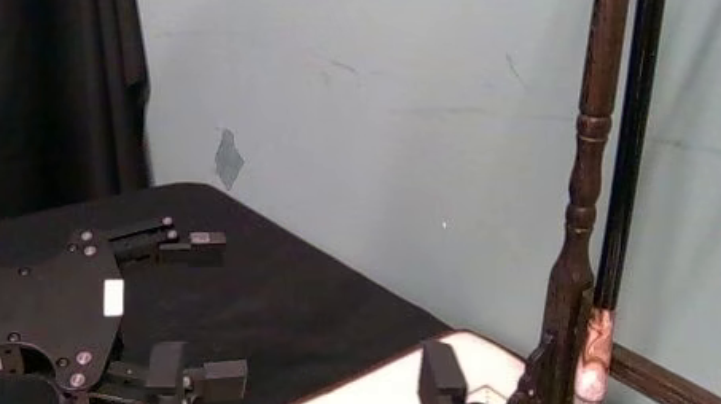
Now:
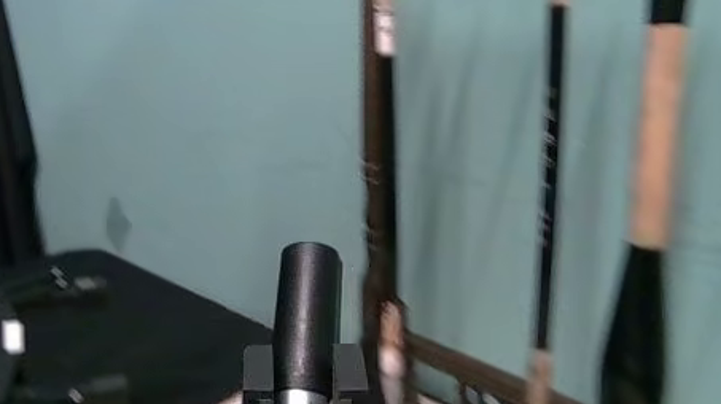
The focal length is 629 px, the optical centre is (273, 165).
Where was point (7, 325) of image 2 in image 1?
[108, 286]
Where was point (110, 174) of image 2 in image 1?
[224, 104]
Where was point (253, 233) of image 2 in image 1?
[386, 184]
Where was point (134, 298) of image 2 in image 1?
[243, 243]
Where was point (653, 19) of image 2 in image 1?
out of view
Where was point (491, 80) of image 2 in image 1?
out of view
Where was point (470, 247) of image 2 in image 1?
[689, 234]
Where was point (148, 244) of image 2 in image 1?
[261, 184]
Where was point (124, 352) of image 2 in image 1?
[232, 305]
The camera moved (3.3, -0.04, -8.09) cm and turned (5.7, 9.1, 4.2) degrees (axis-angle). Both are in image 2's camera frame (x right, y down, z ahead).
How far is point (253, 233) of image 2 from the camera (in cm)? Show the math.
Same point in image 1: (386, 184)
Lens distortion: small
Without the rotation = (386, 184) rotated by (-5.7, -9.1, -4.2) degrees = (289, 242)
Parallax in x = 289 − 253 = 36 px
Pixels from centre = 289 − 273 = 16 px
Depth = (focal length × move right − pixels from centre × move ahead) / parallax = (629 × 3.3 − 16 × (-8.09)) / 36 = (2075.7 − (-129.44)) / 36 = 2205.14 / 36 = 61.3 cm
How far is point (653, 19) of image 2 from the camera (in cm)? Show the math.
Same point in image 1: out of view, so can't triangulate
Depth ≈ 22.2 cm
